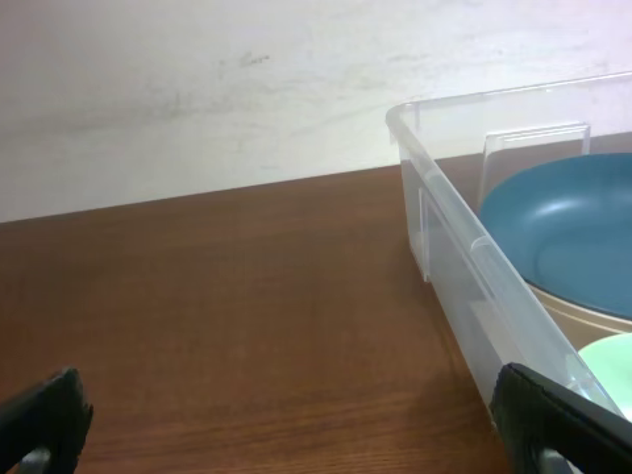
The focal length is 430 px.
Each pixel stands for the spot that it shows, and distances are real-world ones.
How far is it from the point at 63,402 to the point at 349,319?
29.0cm

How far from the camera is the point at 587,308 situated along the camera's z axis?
25.1 centimetres

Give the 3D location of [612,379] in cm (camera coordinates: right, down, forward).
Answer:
(15.3, 7.4, 22.7)

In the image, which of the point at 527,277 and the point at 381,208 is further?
the point at 381,208

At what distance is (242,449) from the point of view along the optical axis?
0.882 feet

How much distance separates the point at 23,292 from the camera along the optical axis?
0.455 m

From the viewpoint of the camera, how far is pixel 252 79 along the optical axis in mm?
558

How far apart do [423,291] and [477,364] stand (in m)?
0.102

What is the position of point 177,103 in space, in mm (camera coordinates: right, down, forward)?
(-187, -180, 565)

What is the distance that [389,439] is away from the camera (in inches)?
10.44

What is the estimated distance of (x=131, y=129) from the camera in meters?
0.577

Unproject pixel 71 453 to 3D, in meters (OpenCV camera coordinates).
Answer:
(-0.051, 0.046, 0.086)

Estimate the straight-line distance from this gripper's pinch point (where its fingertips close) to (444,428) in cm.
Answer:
21.0

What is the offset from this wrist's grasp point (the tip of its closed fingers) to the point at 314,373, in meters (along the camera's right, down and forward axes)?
(0.004, 0.067, 0.221)

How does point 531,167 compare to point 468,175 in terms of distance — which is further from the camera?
point 468,175

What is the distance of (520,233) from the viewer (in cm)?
36.5

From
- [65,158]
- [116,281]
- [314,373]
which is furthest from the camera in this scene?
[65,158]

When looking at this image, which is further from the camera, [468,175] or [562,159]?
[468,175]

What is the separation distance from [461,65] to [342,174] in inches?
8.25

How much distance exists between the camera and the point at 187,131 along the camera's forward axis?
0.583 m

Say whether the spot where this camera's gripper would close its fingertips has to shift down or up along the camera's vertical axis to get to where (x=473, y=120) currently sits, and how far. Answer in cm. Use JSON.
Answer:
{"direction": "up", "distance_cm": 13.7}

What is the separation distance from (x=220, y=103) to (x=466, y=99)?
32.7 cm

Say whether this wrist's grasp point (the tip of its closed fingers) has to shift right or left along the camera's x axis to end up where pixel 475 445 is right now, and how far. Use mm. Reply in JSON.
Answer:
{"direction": "right", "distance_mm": 100}

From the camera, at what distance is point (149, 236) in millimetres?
534

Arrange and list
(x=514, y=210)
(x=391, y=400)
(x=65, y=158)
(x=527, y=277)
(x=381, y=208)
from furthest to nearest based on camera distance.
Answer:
(x=65, y=158) → (x=381, y=208) → (x=514, y=210) → (x=527, y=277) → (x=391, y=400)

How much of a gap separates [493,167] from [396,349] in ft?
0.665

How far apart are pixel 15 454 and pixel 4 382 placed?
13.97 inches
